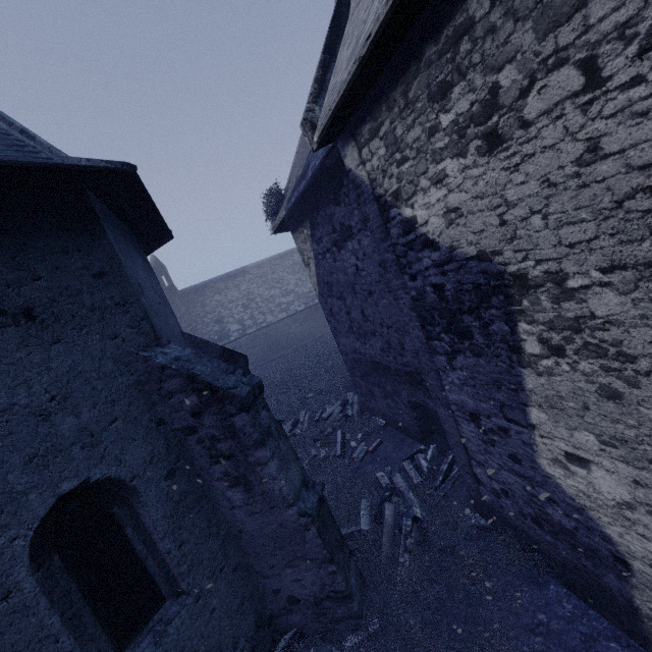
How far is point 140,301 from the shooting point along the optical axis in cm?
442

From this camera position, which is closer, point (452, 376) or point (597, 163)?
point (597, 163)

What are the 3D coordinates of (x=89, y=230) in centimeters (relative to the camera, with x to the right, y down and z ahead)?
(-299, -120, 412)

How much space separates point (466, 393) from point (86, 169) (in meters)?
5.46

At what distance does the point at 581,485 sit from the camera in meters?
3.44

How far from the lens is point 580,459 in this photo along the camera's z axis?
10.9 ft

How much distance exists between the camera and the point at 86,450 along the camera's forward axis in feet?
11.7

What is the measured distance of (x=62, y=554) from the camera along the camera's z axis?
329cm

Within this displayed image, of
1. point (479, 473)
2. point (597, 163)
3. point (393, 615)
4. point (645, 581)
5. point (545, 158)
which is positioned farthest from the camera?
point (479, 473)

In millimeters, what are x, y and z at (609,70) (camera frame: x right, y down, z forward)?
(1686, -1517, 1938)

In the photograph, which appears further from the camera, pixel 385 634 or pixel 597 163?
pixel 385 634

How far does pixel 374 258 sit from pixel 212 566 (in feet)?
18.8

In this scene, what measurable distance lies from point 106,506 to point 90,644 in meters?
1.23

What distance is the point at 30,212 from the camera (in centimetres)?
367

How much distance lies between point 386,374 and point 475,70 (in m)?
6.90

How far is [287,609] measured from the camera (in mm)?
4812

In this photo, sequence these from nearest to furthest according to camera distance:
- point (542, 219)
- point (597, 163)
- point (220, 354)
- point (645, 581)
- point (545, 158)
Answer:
point (597, 163) < point (545, 158) < point (542, 219) < point (645, 581) < point (220, 354)

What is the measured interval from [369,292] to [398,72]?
456 centimetres

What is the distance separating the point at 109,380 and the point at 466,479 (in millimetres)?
5699

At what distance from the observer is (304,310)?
100ft

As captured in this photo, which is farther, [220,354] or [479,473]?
[220,354]

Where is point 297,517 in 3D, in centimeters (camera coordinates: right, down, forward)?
(-38, 261, 446)

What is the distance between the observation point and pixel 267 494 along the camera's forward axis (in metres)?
4.43
